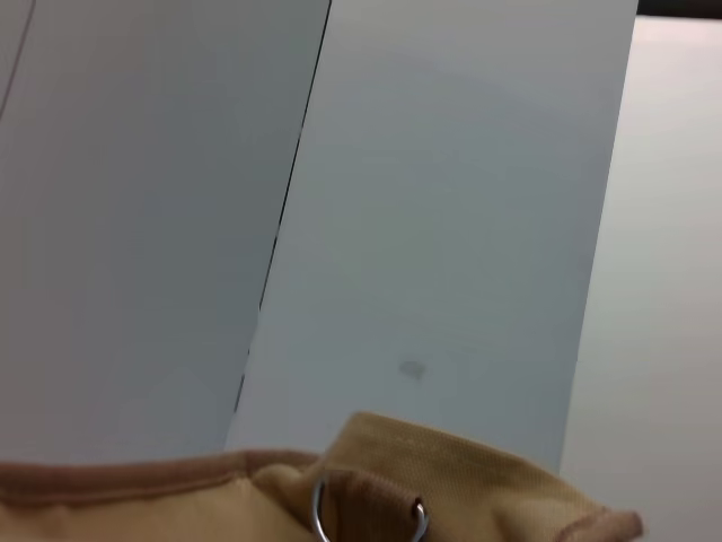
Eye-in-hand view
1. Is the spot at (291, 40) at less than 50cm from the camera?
Nope.
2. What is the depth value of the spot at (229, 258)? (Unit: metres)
The spot at (229, 258) sits about 0.764m away.
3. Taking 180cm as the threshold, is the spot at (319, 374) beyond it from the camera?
Nope.
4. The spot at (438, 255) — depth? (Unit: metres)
The spot at (438, 255) sits about 0.872m away.
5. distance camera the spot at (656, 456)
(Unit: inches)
82.5in or so.
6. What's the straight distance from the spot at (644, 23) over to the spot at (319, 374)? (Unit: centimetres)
Best guess: 219.1cm.
